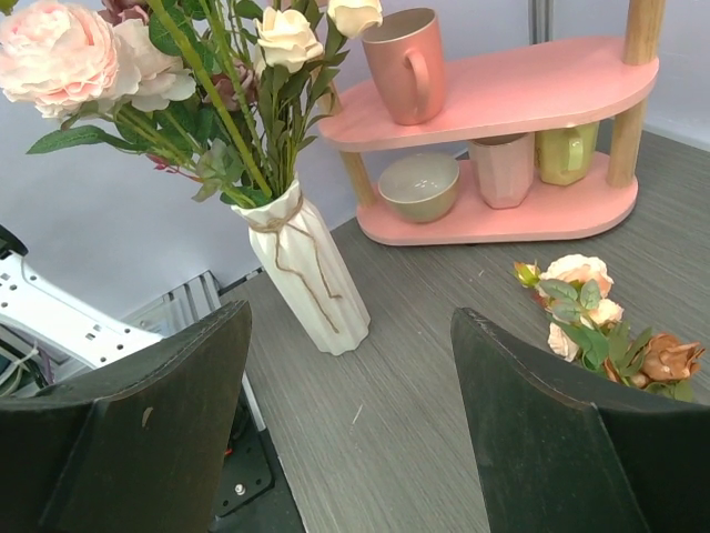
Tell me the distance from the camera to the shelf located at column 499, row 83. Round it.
0.51 meters.
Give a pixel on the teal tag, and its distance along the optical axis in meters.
I can't find the teal tag in this picture.
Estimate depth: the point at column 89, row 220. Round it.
0.64 meters.
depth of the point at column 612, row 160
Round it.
0.54 meters.
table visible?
Yes.
